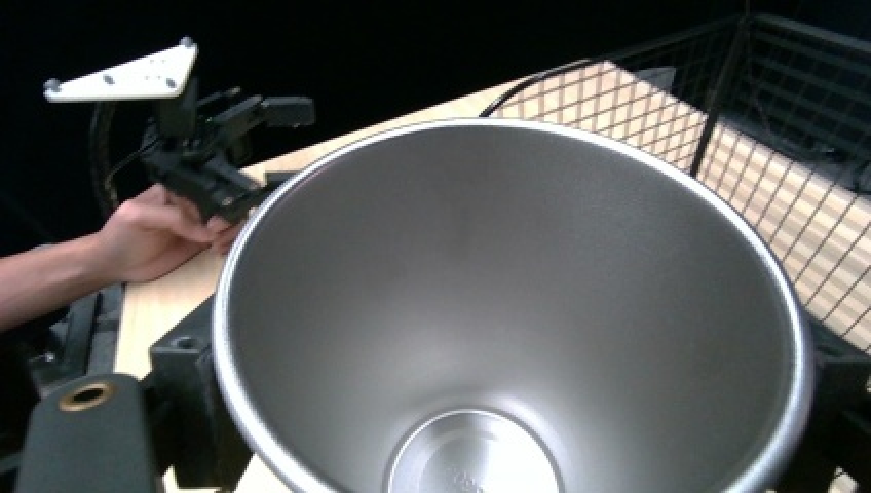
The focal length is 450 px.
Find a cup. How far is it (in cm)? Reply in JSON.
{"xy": [504, 317], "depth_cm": 11.8}
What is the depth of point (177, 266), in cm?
40.7
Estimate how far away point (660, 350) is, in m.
0.085
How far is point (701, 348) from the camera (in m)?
0.075
